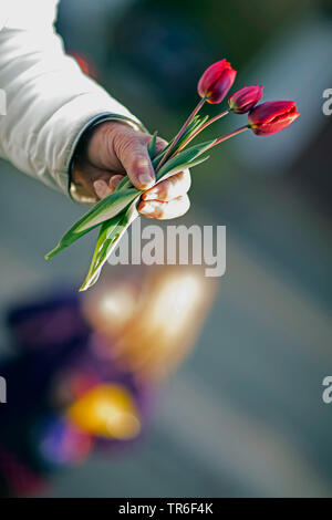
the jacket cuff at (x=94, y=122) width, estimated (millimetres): 106
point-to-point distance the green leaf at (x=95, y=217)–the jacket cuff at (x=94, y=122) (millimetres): 141
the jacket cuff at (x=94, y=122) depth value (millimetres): 766
